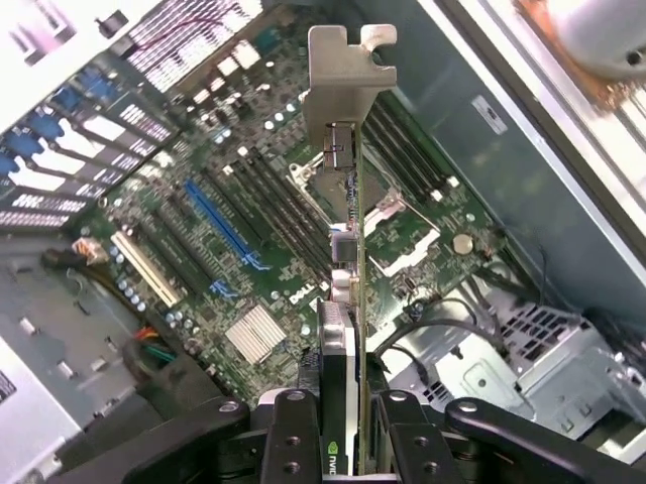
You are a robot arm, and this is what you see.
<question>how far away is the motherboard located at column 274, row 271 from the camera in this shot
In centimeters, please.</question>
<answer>38.5</answer>
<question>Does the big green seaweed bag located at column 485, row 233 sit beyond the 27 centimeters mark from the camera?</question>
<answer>big green seaweed bag not found</answer>
